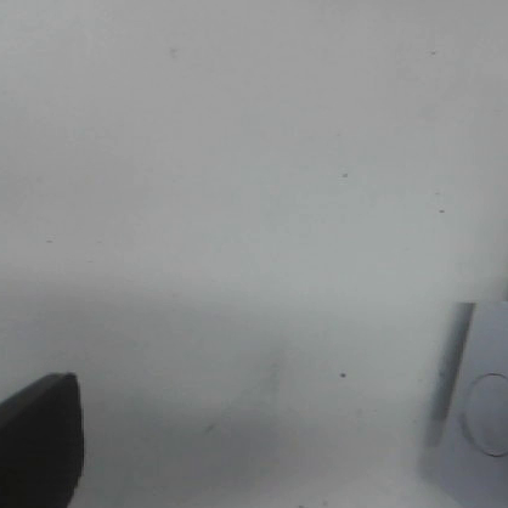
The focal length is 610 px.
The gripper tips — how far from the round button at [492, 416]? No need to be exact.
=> roughly 7 inches
